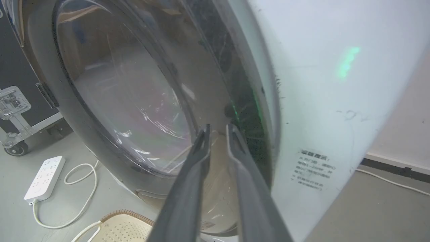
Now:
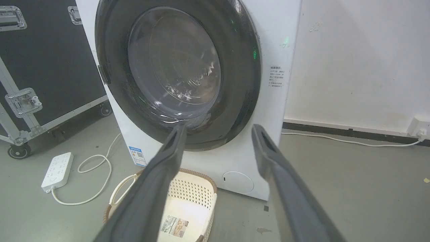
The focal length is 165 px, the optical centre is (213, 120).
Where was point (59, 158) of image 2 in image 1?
[50, 162]
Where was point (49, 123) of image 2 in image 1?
[40, 123]
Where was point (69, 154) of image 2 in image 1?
[60, 158]
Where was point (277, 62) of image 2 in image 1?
[321, 147]
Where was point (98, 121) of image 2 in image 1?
hidden
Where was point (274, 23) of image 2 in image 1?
[333, 48]
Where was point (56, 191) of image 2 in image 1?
[38, 205]
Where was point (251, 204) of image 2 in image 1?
out of view
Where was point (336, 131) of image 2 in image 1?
[384, 167]
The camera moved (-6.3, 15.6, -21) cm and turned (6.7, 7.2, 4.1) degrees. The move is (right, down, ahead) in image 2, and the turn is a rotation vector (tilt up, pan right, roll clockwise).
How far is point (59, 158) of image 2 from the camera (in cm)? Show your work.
Same point in image 1: (50, 162)
Lens distortion: too large to triangulate
Estimated depth ~ 86.6 cm
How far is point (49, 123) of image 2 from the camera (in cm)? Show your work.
Same point in image 1: (40, 123)
Lens distortion: too large to triangulate
Estimated depth ~ 91.3 cm
